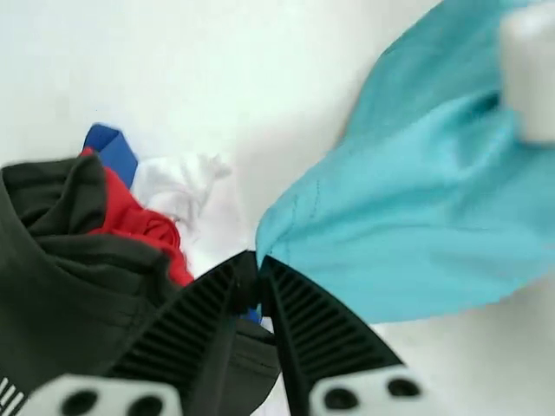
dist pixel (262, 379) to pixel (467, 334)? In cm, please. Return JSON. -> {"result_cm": 13.6}
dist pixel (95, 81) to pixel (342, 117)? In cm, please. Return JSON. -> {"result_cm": 20.0}
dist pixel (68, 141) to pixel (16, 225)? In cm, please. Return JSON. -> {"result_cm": 13.0}
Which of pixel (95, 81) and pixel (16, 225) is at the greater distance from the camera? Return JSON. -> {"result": "pixel (95, 81)"}
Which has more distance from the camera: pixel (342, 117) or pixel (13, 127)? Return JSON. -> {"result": "pixel (13, 127)"}
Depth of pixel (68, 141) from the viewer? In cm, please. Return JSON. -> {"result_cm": 31.9}
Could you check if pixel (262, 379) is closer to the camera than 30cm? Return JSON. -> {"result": true}
